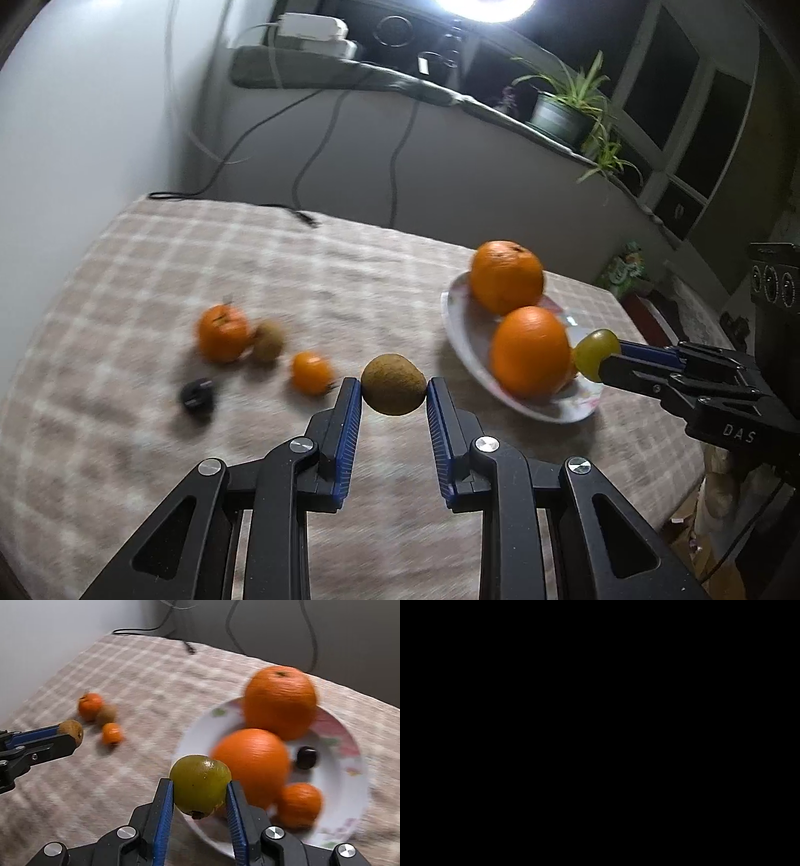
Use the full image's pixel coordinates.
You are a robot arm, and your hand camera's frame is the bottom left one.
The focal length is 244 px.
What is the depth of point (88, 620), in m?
0.468
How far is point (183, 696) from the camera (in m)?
0.322
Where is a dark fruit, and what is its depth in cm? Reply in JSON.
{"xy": [306, 757], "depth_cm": 21.1}
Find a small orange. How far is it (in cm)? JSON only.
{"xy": [299, 805], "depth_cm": 16.2}
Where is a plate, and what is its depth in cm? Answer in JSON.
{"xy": [349, 819], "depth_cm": 15.7}
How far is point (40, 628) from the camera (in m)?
0.375
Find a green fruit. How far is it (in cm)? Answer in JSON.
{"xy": [200, 785], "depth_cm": 12.0}
